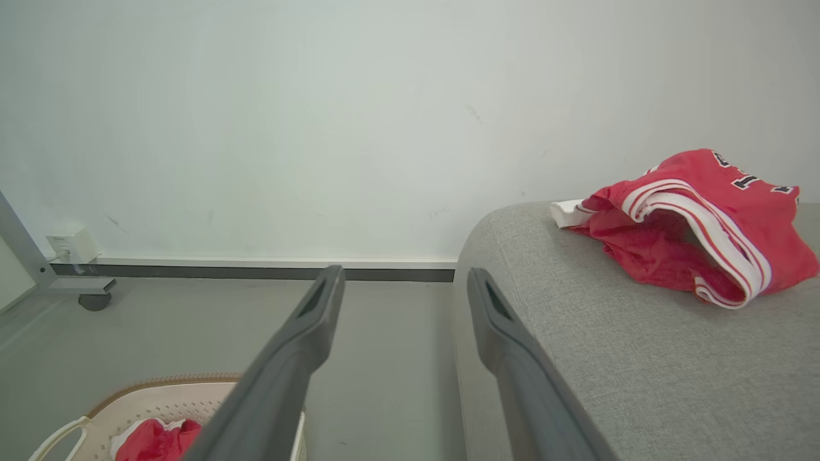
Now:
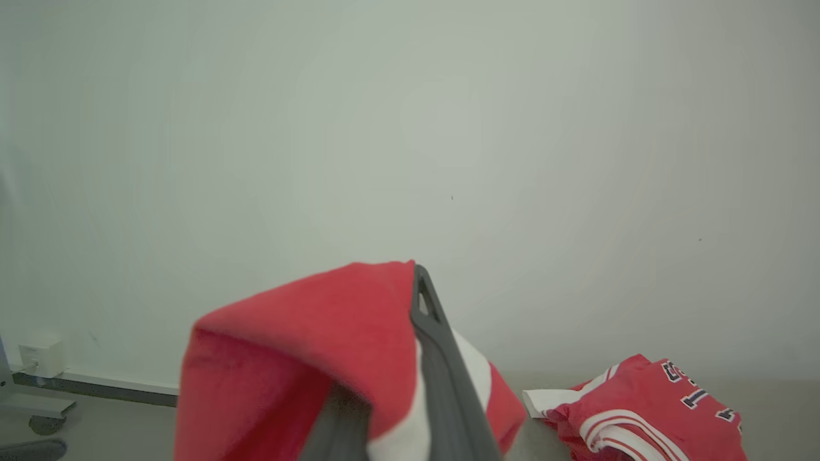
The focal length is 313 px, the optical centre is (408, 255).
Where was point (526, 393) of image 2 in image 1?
[556, 204]
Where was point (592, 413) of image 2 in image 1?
[639, 186]
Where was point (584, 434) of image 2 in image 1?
[628, 206]
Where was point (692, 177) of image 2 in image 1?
out of view
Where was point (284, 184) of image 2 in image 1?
[271, 16]
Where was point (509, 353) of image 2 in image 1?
[531, 202]
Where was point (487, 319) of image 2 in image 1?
[509, 166]
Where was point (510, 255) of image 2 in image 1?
[538, 86]
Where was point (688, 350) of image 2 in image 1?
hidden
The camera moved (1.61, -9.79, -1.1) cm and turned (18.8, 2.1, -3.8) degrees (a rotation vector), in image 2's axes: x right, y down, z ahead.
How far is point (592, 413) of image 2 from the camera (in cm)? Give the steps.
Match in image 1: (639, 186)
Lens distortion: small
With the camera's turn undone = (639, 186) rotated by (-18.8, -2.1, 3.8) degrees = (620, 305)
Shift in y = 305 - 413 = -108 px
Pixels from centre = 305 - 255 = 50 px
Depth = (focal length * move down - pixels from centre * move ahead) / shift = (313 * (-9.79) - 50 * (-1.1)) / (-108) = (-3064.27 - (-55)) / (-108) = -3009.27 / (-108) = 27.9 cm
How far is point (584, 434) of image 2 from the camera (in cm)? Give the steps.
Match in image 1: (628, 206)
Lens distortion: small
With the camera's turn undone = (628, 206) rotated by (-18.8, -2.1, 3.8) degrees = (613, 324)
Shift in y = 324 - 434 = -110 px
Pixels from centre = 324 - 255 = 69 px
Depth = (focal length * move down - pixels from centre * move ahead) / shift = (313 * (-9.79) - 69 * (-1.1)) / (-110) = (-3064.27 - (-75.9)) / (-110) = -2988.37 / (-110) = 27.2 cm
